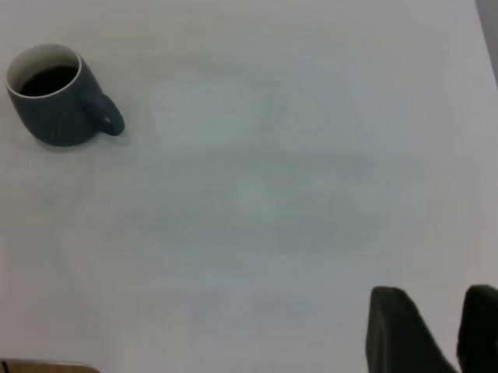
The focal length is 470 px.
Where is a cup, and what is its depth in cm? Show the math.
Location: (57, 105)
Edges: (25, 124), (94, 77)
Size in pixels = sqrt((94 - 25)**2 + (124 - 77)**2) = 83 px
Actual size ~ 9.6 cm
Depth = focal length * actual size / size in pixels = 470 * 9.6 / 83 = 54.4 cm
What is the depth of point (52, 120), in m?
0.523
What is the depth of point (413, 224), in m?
0.523
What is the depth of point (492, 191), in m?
0.547
